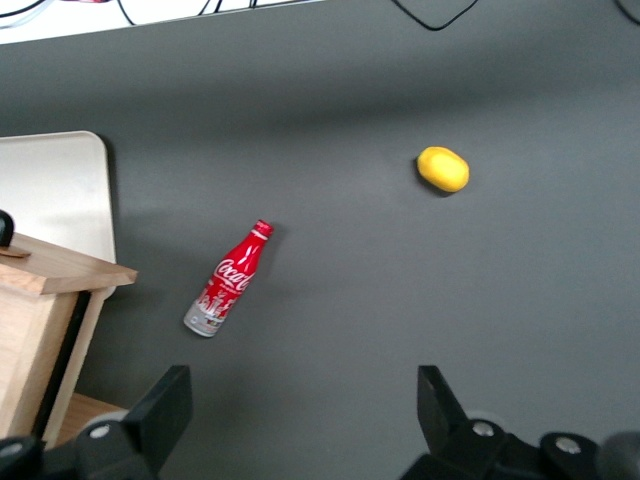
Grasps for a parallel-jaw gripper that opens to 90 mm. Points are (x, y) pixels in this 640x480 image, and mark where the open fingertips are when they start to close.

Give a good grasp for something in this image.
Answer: [[428, 190], [453, 150]]

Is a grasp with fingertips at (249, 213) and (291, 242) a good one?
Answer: No

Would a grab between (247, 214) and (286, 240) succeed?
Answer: No

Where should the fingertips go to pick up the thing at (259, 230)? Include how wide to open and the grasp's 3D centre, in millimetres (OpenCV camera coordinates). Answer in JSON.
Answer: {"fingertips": [[214, 263], [253, 289]], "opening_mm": 72, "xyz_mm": [-139, 55, 590]}

